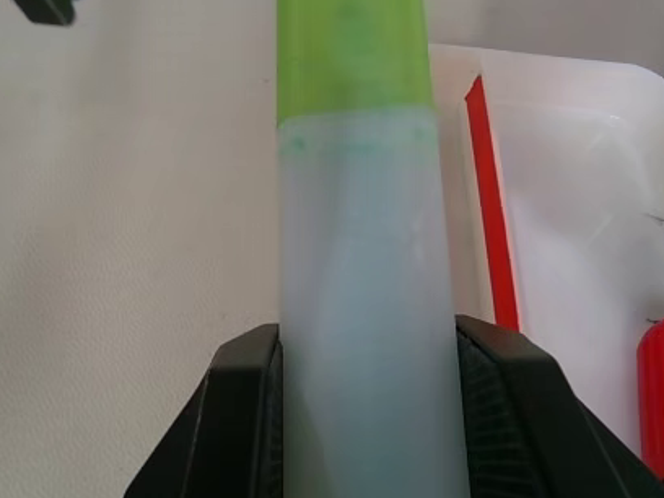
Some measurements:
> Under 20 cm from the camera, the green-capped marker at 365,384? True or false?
True.
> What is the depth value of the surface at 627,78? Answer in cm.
17.9
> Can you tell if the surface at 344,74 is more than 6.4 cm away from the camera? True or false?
True.
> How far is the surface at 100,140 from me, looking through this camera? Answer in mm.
159
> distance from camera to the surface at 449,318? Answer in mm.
87
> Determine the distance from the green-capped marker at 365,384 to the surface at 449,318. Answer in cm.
1.5
